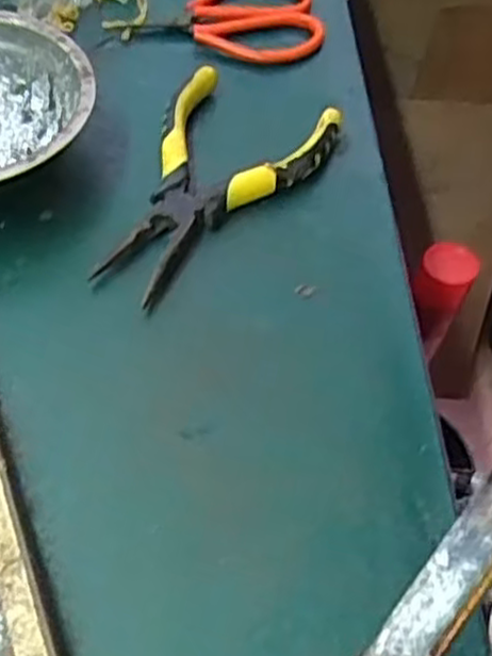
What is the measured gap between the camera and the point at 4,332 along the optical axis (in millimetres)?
329

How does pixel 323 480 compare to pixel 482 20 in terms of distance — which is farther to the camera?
pixel 482 20

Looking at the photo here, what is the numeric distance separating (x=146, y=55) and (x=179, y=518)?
0.281 meters

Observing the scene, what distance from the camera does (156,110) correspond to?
411 millimetres

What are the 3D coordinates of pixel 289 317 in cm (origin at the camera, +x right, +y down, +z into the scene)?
(1.9, -0.4, 35.3)

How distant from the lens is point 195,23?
0.449 meters

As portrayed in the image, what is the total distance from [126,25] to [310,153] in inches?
5.92

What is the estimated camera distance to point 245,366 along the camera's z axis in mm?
335

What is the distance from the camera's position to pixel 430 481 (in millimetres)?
309

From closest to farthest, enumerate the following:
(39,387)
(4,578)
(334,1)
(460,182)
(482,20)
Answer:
(4,578) < (39,387) < (334,1) < (482,20) < (460,182)

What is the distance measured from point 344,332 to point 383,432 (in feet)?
0.167

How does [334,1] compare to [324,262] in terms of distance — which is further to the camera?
[334,1]

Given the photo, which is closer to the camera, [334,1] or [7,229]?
[7,229]

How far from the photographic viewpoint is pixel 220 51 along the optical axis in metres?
0.439

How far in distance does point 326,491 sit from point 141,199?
0.542 ft

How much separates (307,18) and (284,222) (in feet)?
0.469

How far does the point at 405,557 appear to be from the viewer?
29.2 cm

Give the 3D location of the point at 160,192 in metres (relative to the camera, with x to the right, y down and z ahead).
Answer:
(-0.041, -0.065, 0.370)

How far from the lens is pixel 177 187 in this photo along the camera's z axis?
0.369 m

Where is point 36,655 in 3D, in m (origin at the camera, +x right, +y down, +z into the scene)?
(-0.067, 0.106, 0.240)

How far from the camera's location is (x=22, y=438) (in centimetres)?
30.1

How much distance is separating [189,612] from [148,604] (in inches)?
0.57

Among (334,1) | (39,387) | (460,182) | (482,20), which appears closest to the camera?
(39,387)
